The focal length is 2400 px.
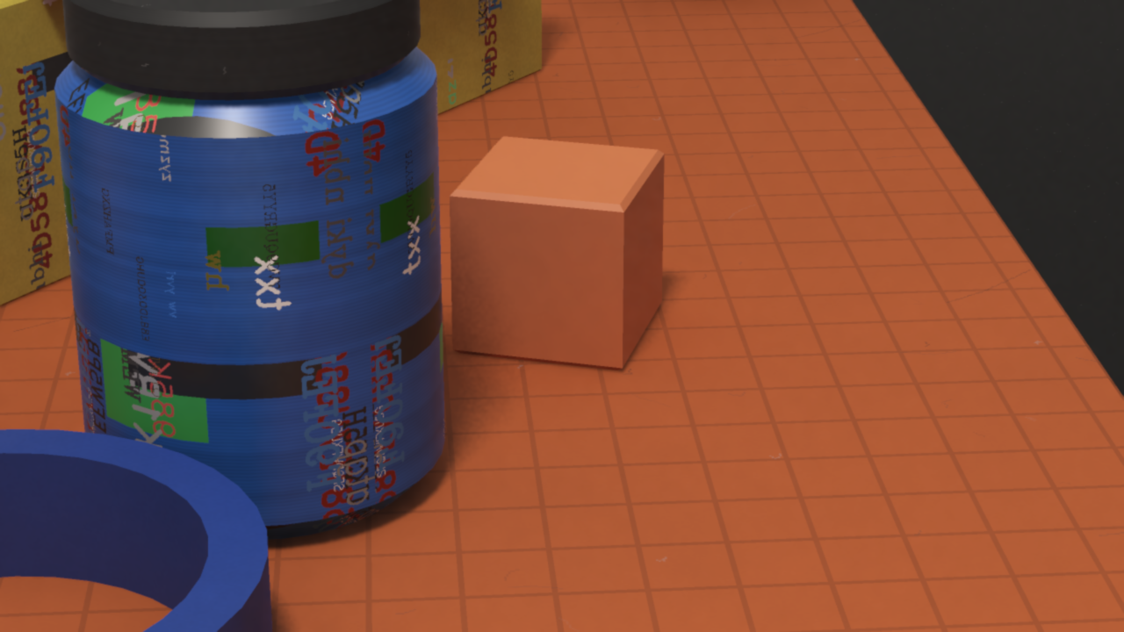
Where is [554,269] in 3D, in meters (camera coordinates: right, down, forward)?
(-0.002, -0.010, 0.491)

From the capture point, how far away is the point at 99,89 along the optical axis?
40.6 centimetres

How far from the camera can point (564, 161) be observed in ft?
1.663

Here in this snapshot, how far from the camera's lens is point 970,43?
9.461 feet

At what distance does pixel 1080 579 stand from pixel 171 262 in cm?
16.6

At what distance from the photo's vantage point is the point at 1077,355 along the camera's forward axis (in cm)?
50.5

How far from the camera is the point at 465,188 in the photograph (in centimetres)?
49.2

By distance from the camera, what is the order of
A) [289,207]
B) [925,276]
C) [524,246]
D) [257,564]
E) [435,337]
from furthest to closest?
[925,276] → [524,246] → [435,337] → [289,207] → [257,564]

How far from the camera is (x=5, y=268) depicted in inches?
20.73

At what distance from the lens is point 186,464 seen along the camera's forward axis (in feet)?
1.328

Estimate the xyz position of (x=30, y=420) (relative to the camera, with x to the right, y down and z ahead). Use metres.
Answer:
(-0.106, 0.021, 0.476)

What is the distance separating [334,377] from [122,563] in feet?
0.158

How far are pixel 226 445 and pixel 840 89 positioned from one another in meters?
0.301

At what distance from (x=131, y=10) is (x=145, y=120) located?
1.8 cm

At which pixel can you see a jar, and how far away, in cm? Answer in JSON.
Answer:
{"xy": [259, 243], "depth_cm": 40.2}

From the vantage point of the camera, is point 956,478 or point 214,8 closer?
point 214,8

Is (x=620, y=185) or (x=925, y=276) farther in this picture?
(x=925, y=276)

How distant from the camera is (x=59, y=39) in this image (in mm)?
525
